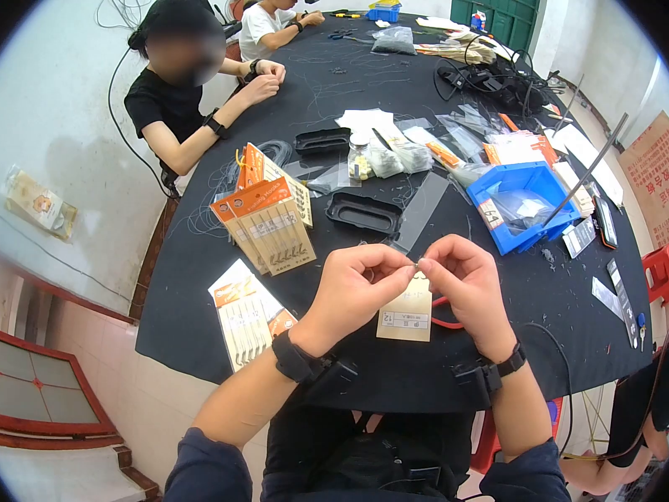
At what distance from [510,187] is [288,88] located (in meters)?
0.592

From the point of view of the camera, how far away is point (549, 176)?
0.327 metres

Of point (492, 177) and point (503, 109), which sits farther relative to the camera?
point (503, 109)

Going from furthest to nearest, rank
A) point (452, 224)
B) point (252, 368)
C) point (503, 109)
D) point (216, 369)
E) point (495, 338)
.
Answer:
1. point (503, 109)
2. point (452, 224)
3. point (216, 369)
4. point (252, 368)
5. point (495, 338)

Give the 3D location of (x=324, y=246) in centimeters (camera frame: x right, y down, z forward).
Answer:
(-1.5, -0.7, 38.2)

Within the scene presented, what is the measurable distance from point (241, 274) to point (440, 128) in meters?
0.488

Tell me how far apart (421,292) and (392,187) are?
7.39 inches

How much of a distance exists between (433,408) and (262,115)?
0.679 m

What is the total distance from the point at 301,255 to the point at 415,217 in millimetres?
188

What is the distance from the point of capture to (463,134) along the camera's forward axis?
470 millimetres

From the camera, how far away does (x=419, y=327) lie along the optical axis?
0.307 m

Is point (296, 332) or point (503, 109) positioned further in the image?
point (503, 109)

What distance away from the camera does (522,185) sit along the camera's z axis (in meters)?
0.370

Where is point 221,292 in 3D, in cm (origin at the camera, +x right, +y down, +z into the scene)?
(-16.9, 6.1, 35.6)

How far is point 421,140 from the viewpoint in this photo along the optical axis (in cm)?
45.6

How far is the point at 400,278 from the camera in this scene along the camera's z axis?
9.57 inches

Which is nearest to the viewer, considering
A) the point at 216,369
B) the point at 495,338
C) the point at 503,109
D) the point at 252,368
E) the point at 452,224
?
the point at 495,338

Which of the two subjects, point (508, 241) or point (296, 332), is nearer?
point (296, 332)

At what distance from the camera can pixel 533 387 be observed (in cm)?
20.1

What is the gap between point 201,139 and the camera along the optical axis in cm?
48.9

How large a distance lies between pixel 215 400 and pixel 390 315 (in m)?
0.247

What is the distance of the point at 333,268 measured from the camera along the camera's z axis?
0.819 ft

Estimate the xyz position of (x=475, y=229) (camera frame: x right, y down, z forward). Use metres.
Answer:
(0.227, -0.038, 0.370)
